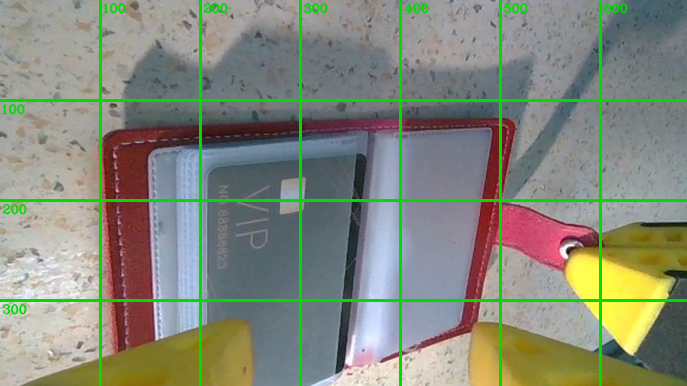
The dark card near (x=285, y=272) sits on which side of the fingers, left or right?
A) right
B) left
B) left
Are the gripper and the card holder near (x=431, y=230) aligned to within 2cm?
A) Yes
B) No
B) No
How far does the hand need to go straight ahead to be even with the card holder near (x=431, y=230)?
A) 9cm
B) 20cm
A) 9cm
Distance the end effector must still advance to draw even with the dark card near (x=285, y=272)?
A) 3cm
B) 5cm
B) 5cm
